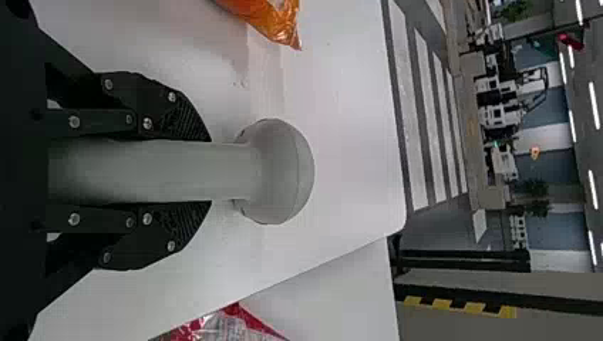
From this vantage point, how far off is pixel (303,43)?

0.35 metres.

From this vantage point, how far off is pixel (423,277)?

2.68 metres.

From this vantage point, how far off is pixel (566,309)?

1.06 metres.

From this vantage point, how far off is pixel (403,22)?

3.52 metres.

From this vantage point, how far off is pixel (444,85)?

5.12 metres.

